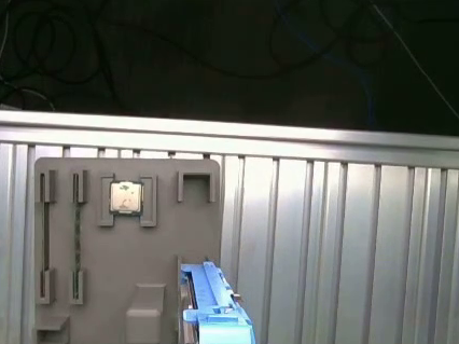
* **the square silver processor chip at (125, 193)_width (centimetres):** 3.4
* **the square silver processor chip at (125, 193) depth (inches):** 18.2
